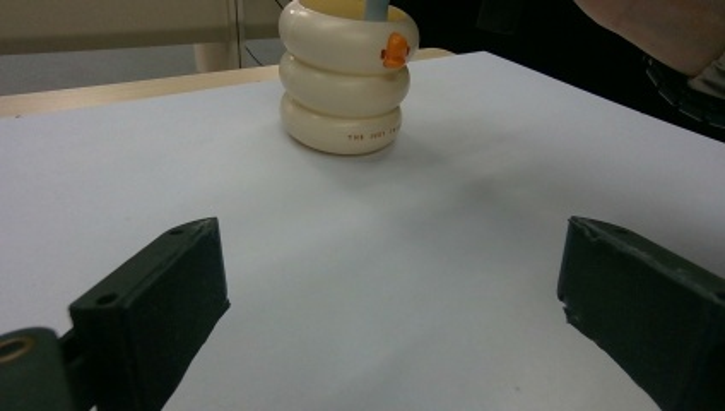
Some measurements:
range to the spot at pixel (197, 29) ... 1.480 m
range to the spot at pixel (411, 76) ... 0.471 m
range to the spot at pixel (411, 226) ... 0.243 m
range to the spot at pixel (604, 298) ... 0.079 m
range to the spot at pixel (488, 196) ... 0.281 m
